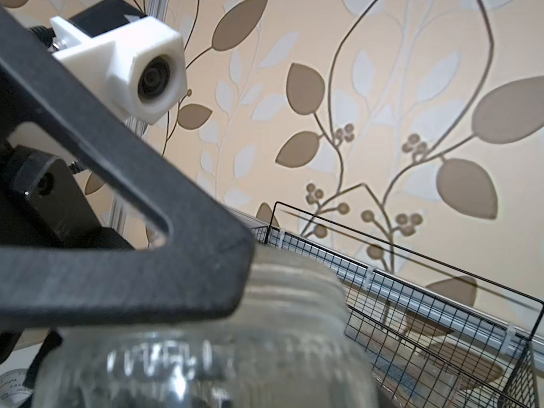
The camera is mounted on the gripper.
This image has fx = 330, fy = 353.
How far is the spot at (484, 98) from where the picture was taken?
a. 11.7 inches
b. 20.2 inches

b

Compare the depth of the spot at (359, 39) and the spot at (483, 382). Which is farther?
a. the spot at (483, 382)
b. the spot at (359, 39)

b

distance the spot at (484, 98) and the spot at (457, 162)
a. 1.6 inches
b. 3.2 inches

b

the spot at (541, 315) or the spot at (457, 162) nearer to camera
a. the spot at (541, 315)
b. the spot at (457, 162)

a

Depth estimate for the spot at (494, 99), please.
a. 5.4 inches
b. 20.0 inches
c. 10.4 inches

b

